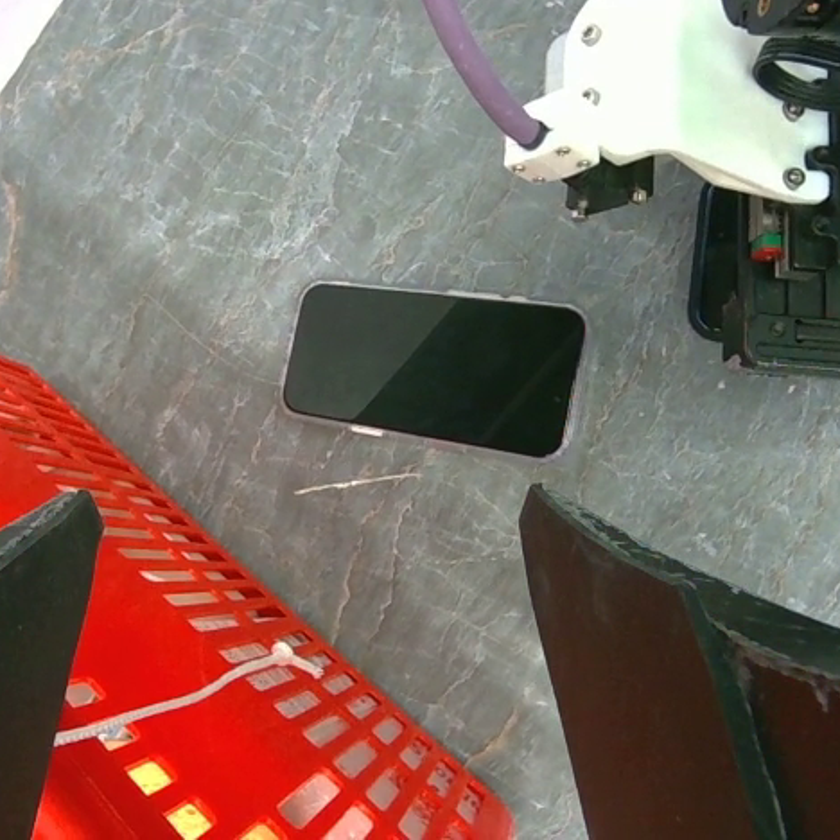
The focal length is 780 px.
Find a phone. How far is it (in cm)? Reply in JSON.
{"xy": [437, 365], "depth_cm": 37.6}
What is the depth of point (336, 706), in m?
0.314
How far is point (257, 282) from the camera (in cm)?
43.5
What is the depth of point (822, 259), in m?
0.217
